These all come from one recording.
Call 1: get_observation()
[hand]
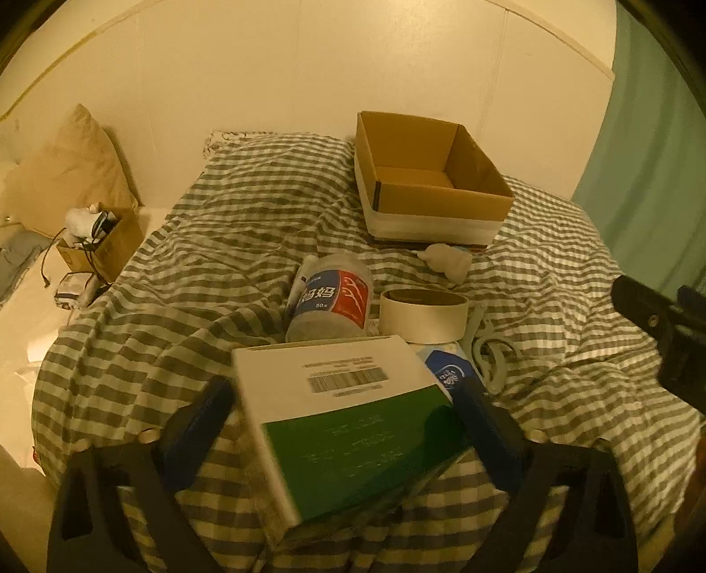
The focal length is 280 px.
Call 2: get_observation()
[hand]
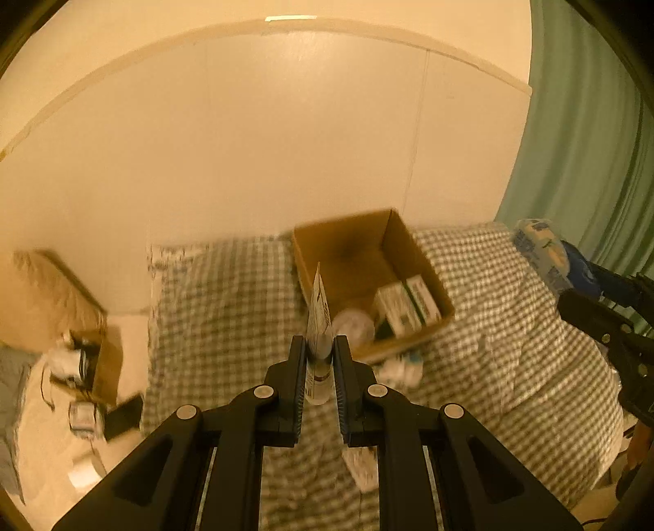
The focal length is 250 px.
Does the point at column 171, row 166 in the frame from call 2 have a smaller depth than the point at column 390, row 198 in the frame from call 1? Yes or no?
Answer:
No
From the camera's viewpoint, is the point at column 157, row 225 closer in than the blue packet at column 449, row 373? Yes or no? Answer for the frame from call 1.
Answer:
No
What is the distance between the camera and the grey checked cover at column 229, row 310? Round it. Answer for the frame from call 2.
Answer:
38 cm
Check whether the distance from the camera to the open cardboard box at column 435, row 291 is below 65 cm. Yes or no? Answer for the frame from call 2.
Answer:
Yes
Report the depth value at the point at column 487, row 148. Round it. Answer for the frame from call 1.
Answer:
49 cm
